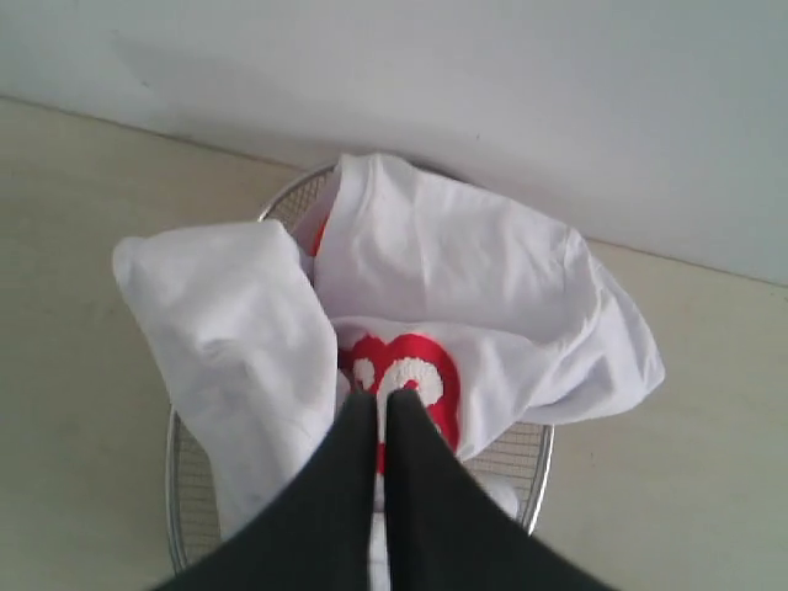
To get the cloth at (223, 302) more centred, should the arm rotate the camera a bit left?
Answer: yes
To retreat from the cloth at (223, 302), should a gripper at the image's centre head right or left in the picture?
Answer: right
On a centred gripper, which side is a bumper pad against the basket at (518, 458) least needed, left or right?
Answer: left
